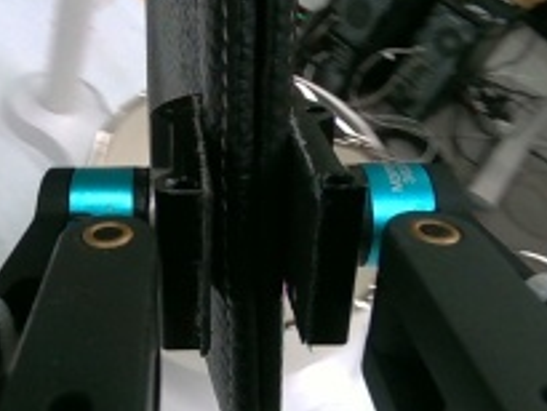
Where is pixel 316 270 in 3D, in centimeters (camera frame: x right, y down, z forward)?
(0.6, 1.0, 8.8)

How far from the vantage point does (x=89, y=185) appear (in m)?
0.089

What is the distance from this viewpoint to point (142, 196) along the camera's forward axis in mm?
89

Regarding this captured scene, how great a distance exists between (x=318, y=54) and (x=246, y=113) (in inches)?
63.85

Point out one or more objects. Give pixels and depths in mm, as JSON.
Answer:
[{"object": "wallet", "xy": [228, 100], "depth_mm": 90}]

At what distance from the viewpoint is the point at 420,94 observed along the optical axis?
5.583ft

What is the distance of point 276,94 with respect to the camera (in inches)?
3.56

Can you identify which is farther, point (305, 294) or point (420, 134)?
point (420, 134)

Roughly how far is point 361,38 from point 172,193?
155.4 centimetres

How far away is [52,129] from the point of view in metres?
0.317

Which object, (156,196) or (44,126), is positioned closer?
(156,196)

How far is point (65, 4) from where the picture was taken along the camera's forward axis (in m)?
0.282

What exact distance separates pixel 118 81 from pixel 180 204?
0.330 meters

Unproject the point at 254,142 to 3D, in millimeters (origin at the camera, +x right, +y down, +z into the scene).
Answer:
(-3, -10, 93)

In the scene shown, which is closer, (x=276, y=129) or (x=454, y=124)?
(x=276, y=129)

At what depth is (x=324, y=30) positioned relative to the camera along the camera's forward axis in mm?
1617

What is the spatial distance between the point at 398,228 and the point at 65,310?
4.4cm

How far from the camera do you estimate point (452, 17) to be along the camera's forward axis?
1589mm
